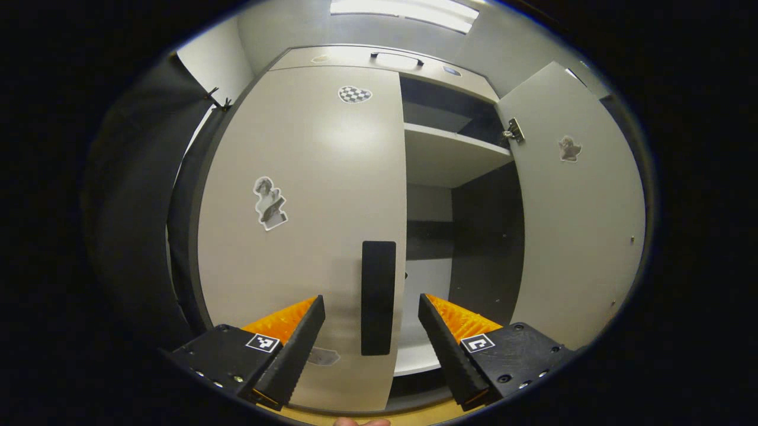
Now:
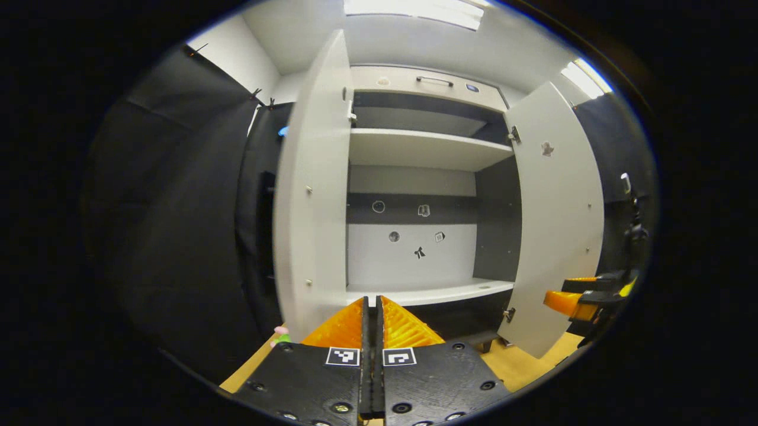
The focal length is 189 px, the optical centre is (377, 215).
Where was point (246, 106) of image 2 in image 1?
[199, 107]
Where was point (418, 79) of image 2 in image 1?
[373, 55]
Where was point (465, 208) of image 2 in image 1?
[436, 238]
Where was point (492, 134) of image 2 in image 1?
[481, 131]
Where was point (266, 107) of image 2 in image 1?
[220, 108]
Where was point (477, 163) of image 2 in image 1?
[456, 174]
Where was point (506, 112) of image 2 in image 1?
[498, 102]
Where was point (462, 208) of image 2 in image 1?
[431, 238]
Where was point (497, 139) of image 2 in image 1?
[488, 138]
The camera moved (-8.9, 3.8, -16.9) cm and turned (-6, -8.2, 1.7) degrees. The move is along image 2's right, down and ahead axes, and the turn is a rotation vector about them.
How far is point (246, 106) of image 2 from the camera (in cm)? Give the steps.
Match in image 1: (199, 107)
Lens distortion: too large to triangulate
Depth ≈ 58.0 cm
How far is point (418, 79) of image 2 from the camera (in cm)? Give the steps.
Match in image 1: (373, 55)
Lens distortion: too large to triangulate
Depth ≈ 36.3 cm
